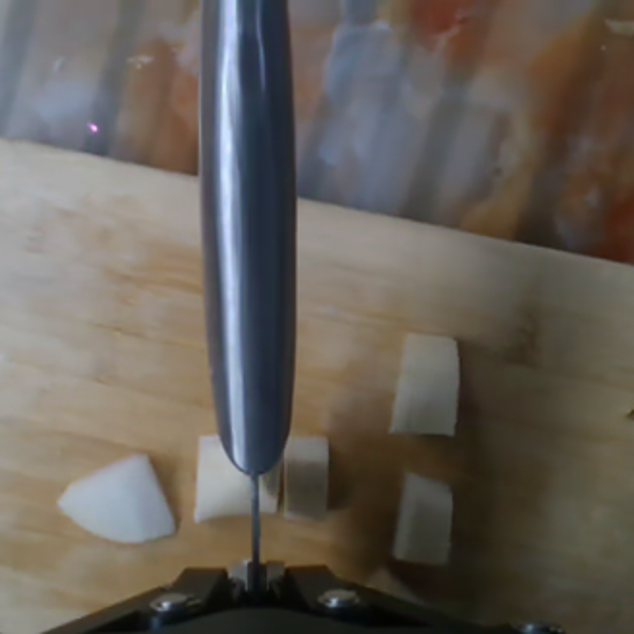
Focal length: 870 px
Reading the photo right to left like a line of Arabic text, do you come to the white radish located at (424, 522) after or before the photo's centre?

before

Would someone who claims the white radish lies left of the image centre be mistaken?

yes

